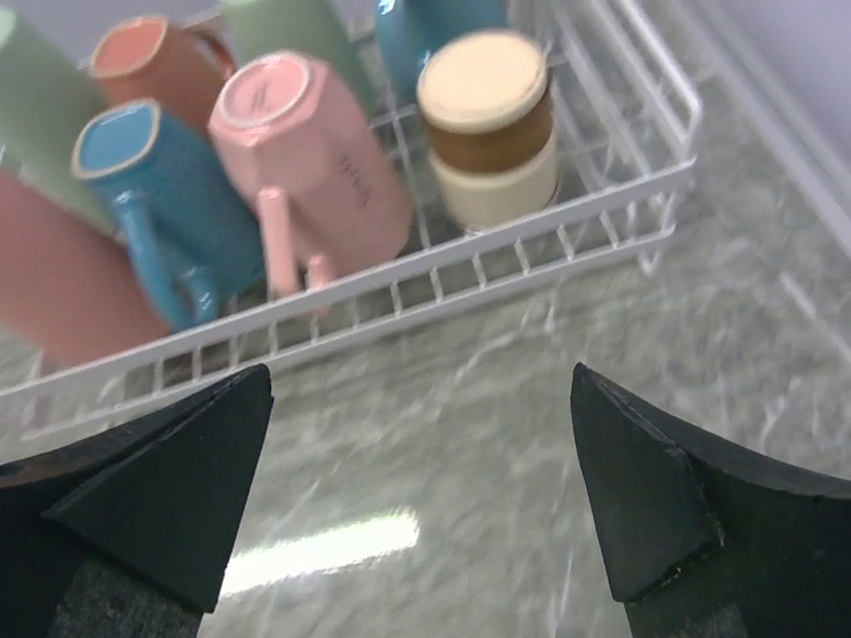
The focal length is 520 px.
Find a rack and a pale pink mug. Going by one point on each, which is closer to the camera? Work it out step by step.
Rack: at (628, 105), depth ≈ 39.5 cm
Pale pink mug: at (297, 145), depth ≈ 23.7 cm
Compare the depths: 23.7 < 39.5
Closer: pale pink mug
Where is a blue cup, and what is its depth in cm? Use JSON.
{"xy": [190, 229], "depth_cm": 28.7}
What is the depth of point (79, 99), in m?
0.329
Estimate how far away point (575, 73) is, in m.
0.418
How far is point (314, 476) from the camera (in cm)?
32.1
